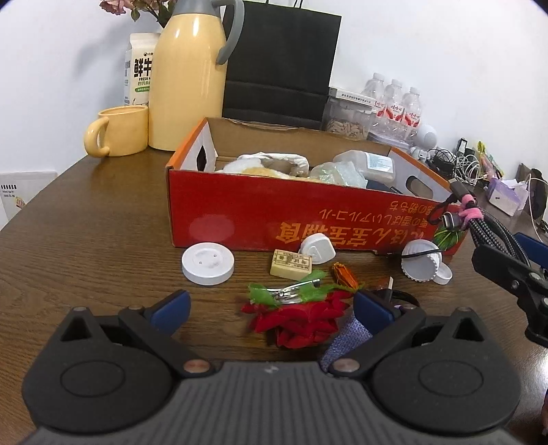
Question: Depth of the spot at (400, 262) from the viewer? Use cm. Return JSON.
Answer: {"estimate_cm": 23.8}

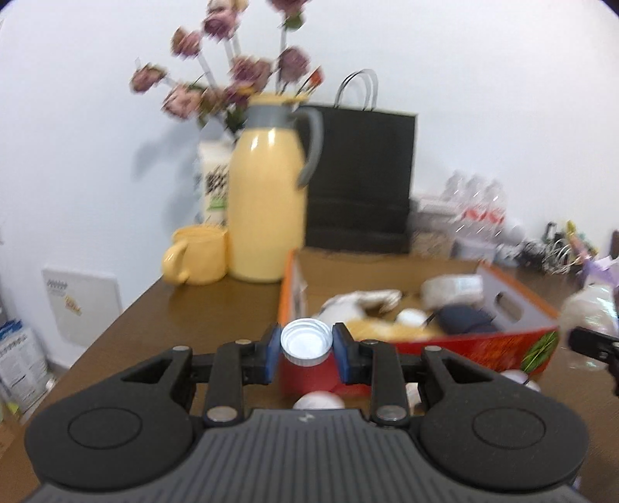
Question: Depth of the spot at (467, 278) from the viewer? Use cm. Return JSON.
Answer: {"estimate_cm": 38.9}

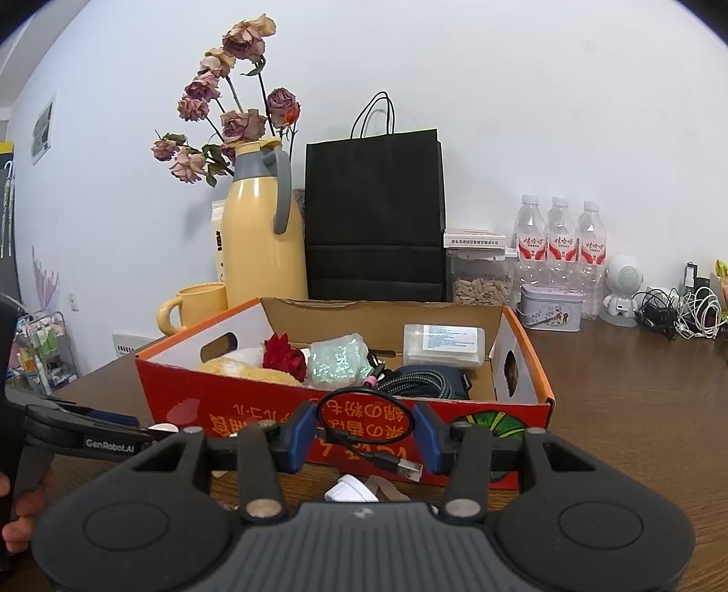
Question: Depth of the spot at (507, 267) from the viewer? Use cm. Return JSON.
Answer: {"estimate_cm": 50.4}

